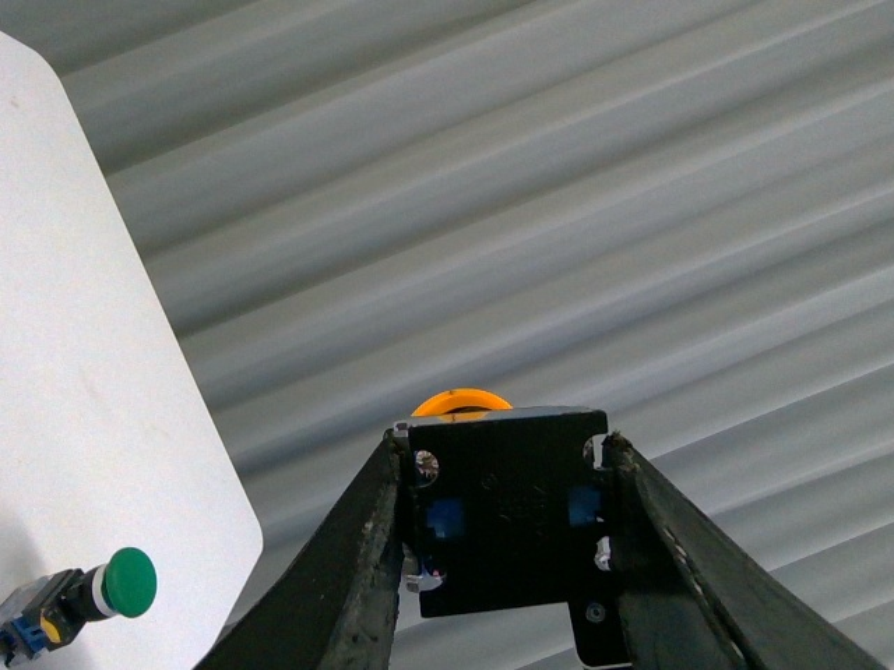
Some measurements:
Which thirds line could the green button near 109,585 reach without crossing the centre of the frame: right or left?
Left.
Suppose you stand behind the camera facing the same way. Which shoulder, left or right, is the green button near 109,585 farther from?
Right.
